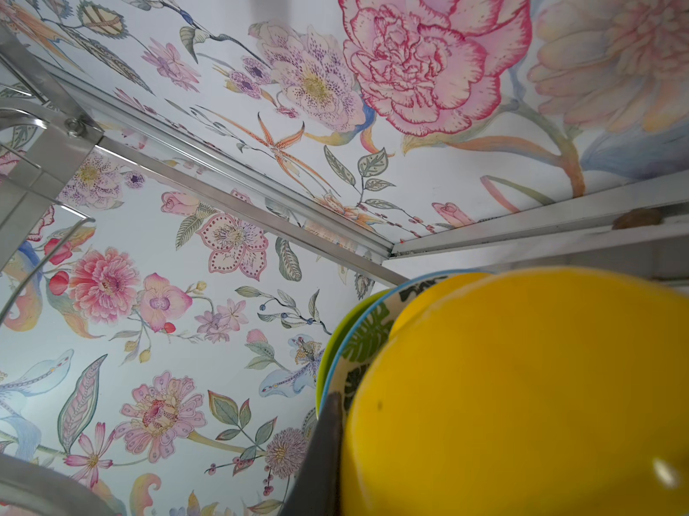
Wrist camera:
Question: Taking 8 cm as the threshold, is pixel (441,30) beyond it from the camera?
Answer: yes

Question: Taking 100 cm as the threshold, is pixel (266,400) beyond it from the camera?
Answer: no

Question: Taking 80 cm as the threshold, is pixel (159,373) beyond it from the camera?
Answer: no

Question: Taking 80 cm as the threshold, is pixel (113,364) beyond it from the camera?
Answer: no

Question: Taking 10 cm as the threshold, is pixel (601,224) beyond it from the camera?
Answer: yes

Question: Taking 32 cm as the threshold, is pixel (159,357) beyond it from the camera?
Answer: yes

